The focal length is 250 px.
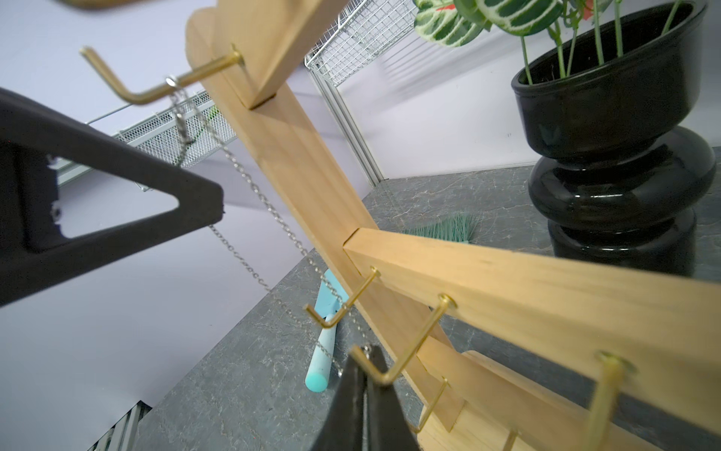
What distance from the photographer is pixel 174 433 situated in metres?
0.38

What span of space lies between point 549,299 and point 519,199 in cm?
35.6

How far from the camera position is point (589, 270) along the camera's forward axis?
5.8cm

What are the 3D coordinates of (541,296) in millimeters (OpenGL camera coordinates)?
(43, -17, -61)

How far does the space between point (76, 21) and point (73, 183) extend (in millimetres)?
255

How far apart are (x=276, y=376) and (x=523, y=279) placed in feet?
1.25

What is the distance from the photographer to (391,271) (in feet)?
0.35

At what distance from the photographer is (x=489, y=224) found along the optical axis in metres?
0.36

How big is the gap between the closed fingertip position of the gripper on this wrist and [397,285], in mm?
31

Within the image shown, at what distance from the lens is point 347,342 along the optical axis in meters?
0.33

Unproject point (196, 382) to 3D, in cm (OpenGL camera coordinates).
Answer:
(-29.7, -27.2, -45.1)

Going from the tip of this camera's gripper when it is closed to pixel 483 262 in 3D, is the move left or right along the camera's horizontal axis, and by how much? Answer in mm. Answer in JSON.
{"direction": "right", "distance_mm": 36}

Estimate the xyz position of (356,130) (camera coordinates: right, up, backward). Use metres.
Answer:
(-0.015, 0.237, -0.722)

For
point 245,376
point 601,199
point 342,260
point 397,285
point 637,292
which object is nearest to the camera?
point 637,292

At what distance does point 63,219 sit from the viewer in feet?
1.40

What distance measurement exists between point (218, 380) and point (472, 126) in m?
0.61

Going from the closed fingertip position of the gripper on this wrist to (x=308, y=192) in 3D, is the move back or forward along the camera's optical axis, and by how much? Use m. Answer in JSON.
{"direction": "forward", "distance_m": 0.028}

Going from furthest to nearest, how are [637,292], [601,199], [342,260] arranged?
[601,199] > [342,260] > [637,292]

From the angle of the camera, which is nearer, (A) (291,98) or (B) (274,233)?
(A) (291,98)

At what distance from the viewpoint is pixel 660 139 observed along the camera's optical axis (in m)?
0.16

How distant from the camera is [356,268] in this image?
0.443 ft

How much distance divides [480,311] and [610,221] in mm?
169

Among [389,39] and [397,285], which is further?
[389,39]

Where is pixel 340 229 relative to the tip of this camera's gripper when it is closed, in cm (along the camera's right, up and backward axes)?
(-1.2, 4.6, -3.7)

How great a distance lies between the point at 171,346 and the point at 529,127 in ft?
2.25

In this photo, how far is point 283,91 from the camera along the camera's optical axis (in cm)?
10.9
